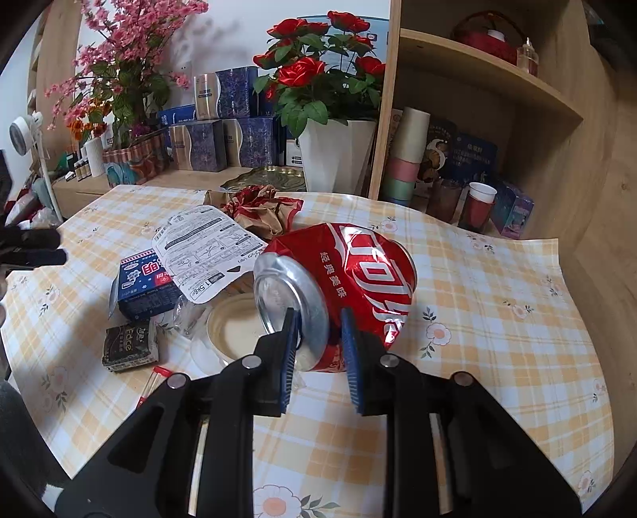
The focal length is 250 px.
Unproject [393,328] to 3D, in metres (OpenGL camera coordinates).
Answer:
(0.045, -0.045, -0.140)

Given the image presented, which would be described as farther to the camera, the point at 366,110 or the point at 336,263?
the point at 366,110

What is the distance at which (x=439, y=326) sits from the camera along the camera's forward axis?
0.249 meters

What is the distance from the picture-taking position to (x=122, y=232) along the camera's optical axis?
1.160 feet

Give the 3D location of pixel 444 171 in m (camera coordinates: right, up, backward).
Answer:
(0.351, 0.234, -0.596)

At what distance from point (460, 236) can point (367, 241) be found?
0.348 meters

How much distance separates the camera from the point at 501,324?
247mm

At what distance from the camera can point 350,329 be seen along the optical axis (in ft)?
0.331

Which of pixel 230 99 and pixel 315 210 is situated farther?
pixel 230 99

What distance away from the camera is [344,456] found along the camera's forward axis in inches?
5.55

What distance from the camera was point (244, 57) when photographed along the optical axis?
633mm

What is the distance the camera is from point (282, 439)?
150mm

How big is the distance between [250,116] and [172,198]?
339 mm

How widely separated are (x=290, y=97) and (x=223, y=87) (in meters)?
0.369

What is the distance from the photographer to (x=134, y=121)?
2.352 ft

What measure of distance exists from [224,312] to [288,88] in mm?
386

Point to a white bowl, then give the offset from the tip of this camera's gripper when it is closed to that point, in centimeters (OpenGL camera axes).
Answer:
[235,327], offset (-8.5, -3.6, -10.1)

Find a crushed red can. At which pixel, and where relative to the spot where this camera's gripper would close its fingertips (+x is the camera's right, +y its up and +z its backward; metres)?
(358,271), offset (0.023, 0.027, -0.017)

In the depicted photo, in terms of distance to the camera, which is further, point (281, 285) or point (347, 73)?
point (347, 73)
